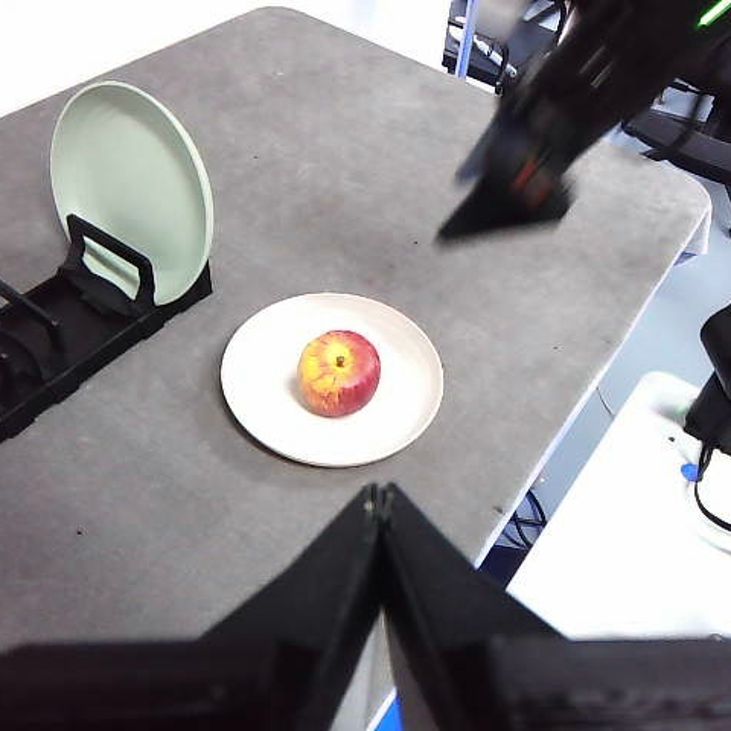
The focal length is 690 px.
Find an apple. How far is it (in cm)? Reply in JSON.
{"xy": [338, 373], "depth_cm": 58.3}
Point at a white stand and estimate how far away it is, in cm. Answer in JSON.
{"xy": [704, 504], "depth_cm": 59.7}
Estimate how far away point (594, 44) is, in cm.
36.5
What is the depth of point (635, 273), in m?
0.79
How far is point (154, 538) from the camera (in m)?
0.53
